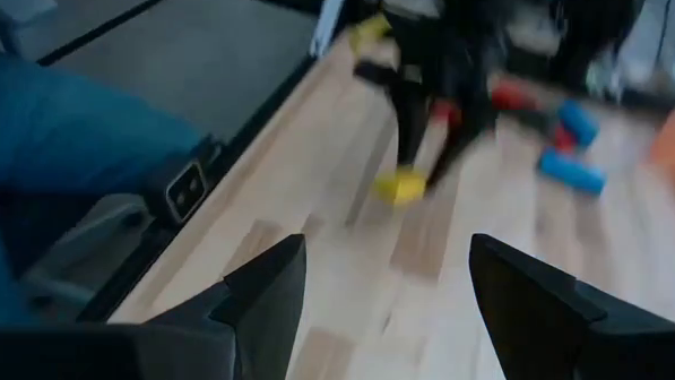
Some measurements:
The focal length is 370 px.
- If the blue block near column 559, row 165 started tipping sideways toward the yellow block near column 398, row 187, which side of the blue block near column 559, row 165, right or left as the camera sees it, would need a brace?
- Left
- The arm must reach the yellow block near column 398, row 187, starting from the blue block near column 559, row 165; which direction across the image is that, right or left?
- Left
